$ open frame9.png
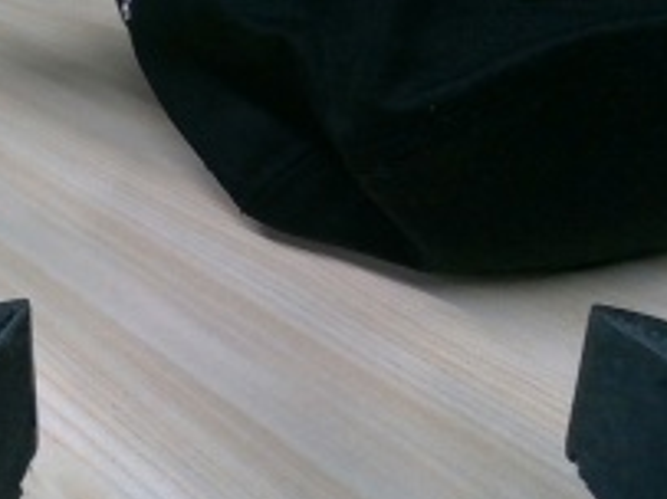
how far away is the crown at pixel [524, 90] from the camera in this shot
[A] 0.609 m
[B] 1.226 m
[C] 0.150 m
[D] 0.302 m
C
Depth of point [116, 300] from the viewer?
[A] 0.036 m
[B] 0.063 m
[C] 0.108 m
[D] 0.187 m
D
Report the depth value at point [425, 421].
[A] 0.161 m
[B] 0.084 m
A
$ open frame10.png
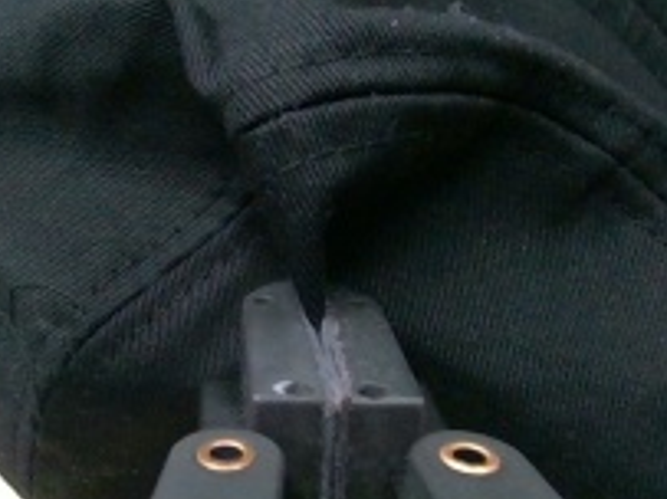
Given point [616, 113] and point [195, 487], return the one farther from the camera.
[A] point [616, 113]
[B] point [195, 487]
A
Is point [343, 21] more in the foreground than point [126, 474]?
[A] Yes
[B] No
A
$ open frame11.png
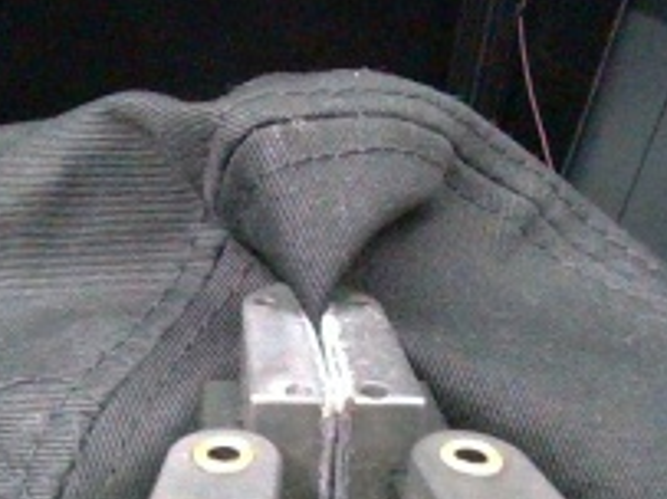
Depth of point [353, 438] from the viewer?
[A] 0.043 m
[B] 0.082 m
B
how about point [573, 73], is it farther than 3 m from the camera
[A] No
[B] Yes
A
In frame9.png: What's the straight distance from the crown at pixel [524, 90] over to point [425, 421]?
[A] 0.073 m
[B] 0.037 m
A
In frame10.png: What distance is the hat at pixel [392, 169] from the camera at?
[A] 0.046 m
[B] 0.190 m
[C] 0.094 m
C
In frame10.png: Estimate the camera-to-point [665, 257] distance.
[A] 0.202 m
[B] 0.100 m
B
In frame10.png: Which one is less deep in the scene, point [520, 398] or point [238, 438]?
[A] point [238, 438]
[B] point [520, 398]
A
